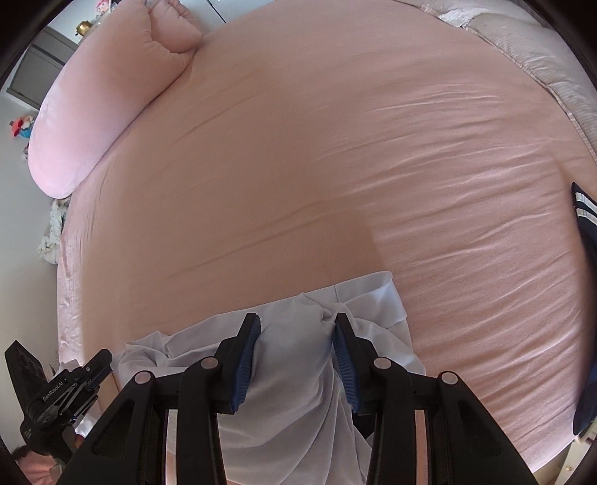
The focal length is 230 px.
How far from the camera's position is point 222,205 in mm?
251

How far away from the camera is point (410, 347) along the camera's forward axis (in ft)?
0.486

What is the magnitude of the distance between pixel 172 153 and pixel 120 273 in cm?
23.2

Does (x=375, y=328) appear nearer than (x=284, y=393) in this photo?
No

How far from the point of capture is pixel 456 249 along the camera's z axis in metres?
0.156

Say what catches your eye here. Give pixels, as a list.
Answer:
- pink pillow (93, 123)

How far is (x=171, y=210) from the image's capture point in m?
0.288

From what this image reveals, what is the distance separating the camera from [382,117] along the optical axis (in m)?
0.202

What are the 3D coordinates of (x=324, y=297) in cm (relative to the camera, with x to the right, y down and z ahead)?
(2.0, 2.8, 18.0)

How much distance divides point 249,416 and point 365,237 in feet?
0.512

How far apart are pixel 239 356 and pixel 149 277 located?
0.917 ft

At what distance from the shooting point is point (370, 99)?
21.2 cm

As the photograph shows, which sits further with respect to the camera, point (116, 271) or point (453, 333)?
point (116, 271)

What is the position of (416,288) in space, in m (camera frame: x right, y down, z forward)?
(0.092, 0.021, 0.163)

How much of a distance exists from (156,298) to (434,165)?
359 mm

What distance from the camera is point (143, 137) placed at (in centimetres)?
41.5

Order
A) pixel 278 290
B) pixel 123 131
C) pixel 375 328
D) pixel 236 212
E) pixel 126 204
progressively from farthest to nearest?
pixel 123 131
pixel 126 204
pixel 236 212
pixel 278 290
pixel 375 328

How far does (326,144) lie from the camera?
21.8cm
